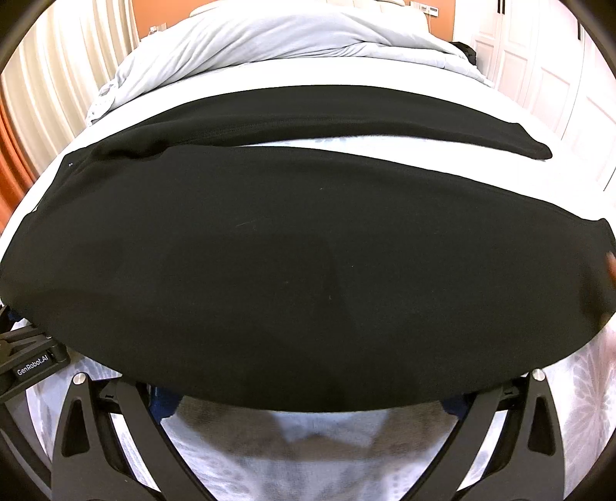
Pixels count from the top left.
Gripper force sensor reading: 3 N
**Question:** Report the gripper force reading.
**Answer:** 3 N

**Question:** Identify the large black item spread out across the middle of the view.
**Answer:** It is a piece of black fabric, probably a garment.

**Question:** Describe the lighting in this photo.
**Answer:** The scene is brightly and fairly evenly lit.

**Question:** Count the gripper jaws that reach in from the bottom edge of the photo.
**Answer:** There are two gripper jaws.

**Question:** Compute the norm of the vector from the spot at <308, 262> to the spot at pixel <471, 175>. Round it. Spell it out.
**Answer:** eighteen centimetres

